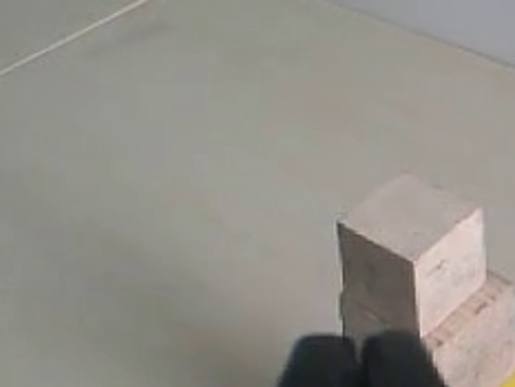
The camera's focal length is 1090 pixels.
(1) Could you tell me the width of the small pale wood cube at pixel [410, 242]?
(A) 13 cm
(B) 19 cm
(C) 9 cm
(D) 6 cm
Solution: (D) 6 cm
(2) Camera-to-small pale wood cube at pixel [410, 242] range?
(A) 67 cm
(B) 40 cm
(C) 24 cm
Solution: (B) 40 cm
